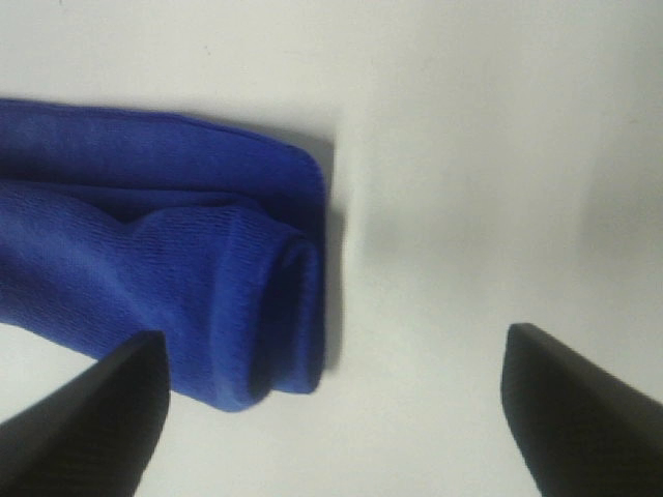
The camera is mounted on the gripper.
The alignment correction needed for the towel at (176, 225) in the gripper's frame is 5.5cm to the left and 0.7cm up.
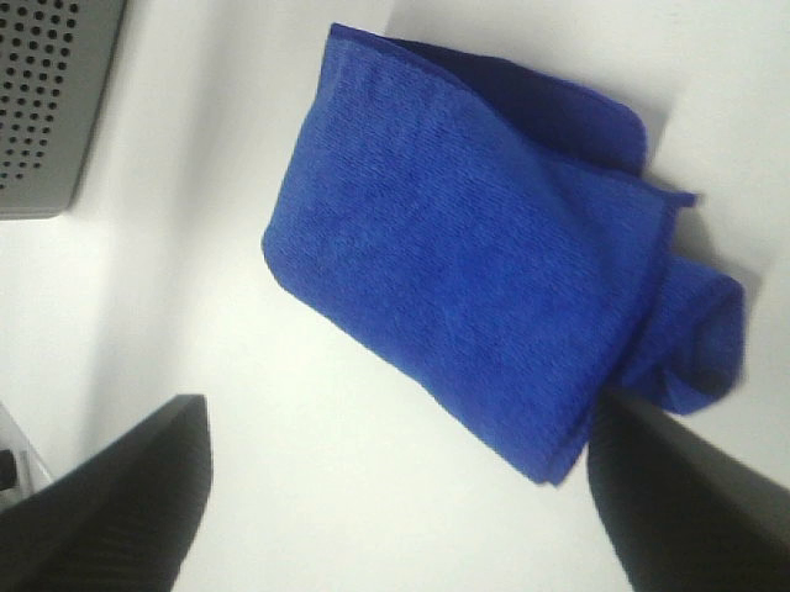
The alignment correction needed for the towel at (467, 218) in the gripper's frame is 2.7cm to the right and 1.5cm up.
